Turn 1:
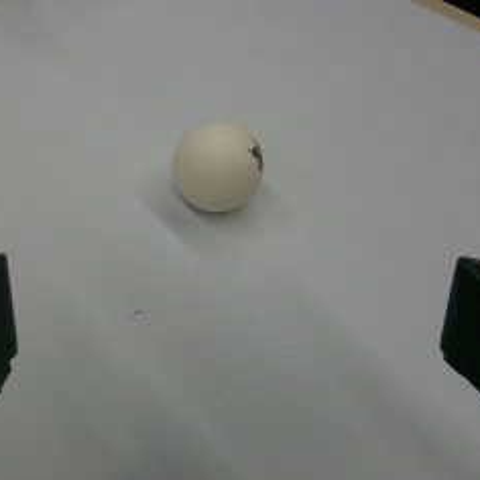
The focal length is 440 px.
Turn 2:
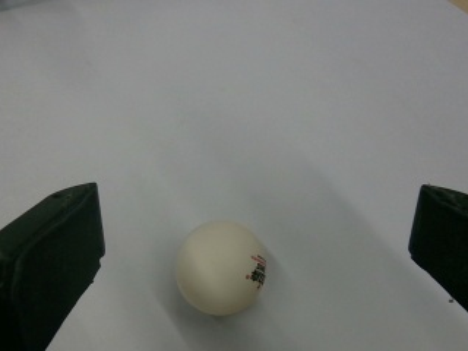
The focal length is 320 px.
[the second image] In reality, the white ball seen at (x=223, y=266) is 37 millimetres wide.
